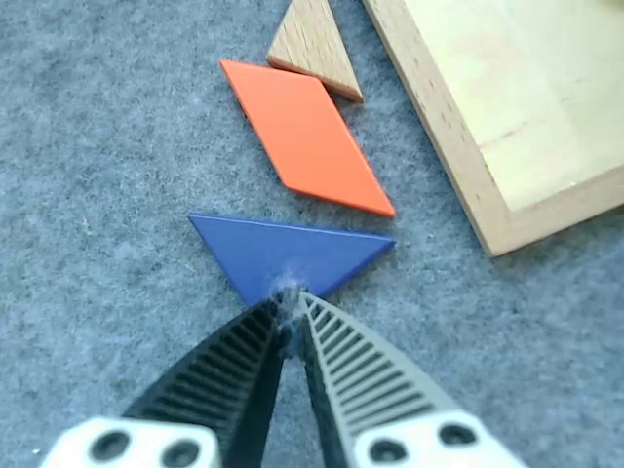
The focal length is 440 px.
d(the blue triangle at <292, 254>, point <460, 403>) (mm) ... 65
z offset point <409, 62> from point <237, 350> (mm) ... 30
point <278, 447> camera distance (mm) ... 137
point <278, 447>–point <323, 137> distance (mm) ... 96
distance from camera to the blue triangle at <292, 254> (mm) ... 132
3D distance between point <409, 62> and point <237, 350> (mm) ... 95
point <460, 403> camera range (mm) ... 127
